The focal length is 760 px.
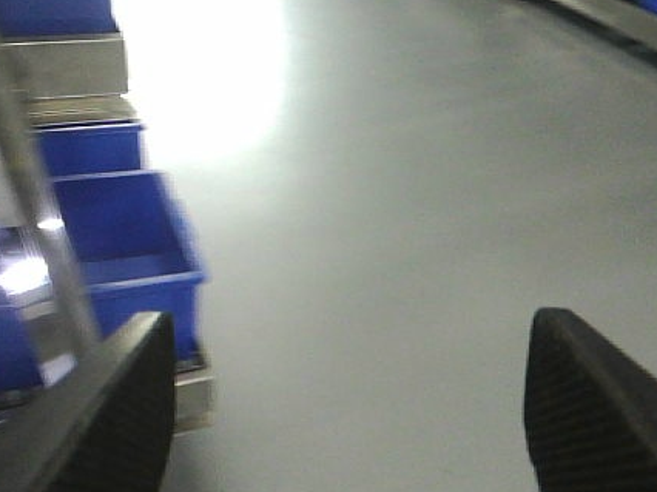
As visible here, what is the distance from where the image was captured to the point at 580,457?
0.10 m

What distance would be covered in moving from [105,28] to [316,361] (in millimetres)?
835

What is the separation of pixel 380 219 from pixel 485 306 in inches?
16.05

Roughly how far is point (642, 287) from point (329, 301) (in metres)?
0.66

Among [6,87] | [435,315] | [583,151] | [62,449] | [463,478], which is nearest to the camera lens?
[62,449]

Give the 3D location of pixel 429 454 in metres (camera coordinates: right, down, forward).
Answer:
(0.172, 0.353, 1.341)

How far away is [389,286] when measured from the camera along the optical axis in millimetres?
1705

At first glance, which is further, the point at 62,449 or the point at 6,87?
the point at 6,87

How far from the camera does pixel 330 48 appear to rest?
9.335 feet

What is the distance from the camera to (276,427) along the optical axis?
4.595 ft

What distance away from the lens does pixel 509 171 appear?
203.8 centimetres

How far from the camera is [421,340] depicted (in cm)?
156.0

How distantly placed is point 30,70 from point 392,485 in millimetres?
855

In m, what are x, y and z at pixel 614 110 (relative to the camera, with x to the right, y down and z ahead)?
(0.847, -0.401, 2.229)

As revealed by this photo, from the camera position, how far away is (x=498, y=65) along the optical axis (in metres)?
2.59

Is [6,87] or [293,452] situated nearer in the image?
[6,87]

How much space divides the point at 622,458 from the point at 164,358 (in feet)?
0.21

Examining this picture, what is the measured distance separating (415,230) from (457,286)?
0.23 meters

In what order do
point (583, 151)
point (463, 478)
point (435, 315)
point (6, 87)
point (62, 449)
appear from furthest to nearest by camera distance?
point (583, 151) → point (435, 315) → point (463, 478) → point (6, 87) → point (62, 449)

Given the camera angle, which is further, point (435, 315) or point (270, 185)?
point (270, 185)

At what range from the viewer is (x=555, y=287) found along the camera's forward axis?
1.65m

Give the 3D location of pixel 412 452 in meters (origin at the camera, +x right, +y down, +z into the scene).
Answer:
(0.144, 0.352, 1.349)

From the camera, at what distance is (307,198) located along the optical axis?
2007 millimetres
